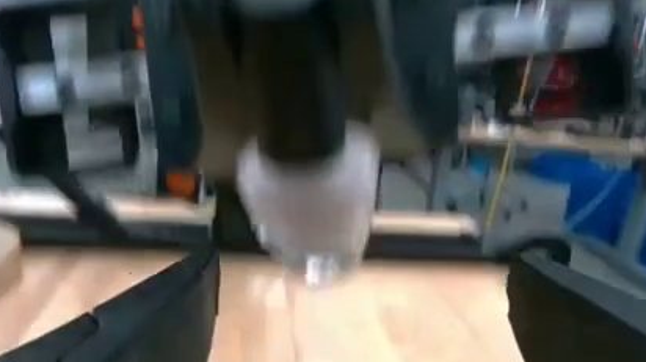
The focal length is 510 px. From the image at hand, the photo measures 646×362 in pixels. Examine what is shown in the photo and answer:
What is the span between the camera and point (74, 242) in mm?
589

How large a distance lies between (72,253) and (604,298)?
614 millimetres

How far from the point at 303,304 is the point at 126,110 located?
1.343 ft

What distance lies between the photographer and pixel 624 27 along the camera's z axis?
145 mm

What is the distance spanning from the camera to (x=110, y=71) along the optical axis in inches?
6.14

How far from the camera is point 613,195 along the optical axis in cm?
309.4

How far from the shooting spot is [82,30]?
6.20 inches

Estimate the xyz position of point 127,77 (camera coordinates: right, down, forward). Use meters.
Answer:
(-0.061, -0.032, 0.156)

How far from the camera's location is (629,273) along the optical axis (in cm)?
286.8

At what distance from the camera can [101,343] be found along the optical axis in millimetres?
64

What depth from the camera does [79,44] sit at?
0.16m

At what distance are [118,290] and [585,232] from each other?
337.5cm

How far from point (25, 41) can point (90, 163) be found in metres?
0.04

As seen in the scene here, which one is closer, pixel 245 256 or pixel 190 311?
pixel 190 311

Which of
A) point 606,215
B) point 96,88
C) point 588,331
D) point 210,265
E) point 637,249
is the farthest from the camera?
point 606,215

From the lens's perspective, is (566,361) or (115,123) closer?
(566,361)

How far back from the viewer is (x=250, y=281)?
571 mm

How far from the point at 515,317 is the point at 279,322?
0.42 m

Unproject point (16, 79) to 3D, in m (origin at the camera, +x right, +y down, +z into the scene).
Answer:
(-0.095, -0.032, 0.153)

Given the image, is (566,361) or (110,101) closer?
(566,361)

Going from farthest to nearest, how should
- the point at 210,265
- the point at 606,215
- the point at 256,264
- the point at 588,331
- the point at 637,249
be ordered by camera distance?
the point at 606,215
the point at 637,249
the point at 256,264
the point at 210,265
the point at 588,331

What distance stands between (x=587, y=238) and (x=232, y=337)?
3.32 metres

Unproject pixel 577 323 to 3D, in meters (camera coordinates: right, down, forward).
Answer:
(0.041, 0.023, 0.081)
